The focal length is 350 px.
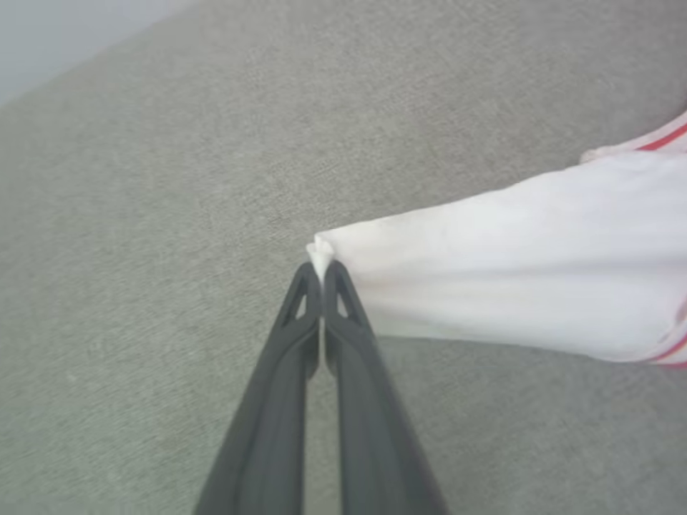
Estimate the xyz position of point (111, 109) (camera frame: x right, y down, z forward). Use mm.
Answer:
(-167, -106, 240)

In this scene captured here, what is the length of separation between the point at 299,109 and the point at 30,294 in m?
0.194

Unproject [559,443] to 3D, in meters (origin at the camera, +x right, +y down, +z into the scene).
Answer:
(0.089, 0.076, 0.144)

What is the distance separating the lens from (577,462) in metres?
0.142

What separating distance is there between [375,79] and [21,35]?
1.406 ft

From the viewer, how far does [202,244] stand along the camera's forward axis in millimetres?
187

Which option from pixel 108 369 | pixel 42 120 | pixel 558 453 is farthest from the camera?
pixel 42 120

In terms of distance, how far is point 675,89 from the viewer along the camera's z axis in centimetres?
17.6

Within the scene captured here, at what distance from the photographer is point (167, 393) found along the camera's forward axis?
0.544ft

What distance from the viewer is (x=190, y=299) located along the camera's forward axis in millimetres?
178

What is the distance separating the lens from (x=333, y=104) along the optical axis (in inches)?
8.01

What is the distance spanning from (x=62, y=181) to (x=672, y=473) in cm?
36.0

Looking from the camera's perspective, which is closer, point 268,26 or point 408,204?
point 408,204

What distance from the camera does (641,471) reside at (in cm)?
14.0

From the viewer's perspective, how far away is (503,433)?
147 millimetres

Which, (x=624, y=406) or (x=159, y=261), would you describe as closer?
(x=624, y=406)

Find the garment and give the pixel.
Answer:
[522, 272]

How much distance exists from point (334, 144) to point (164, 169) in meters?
0.106
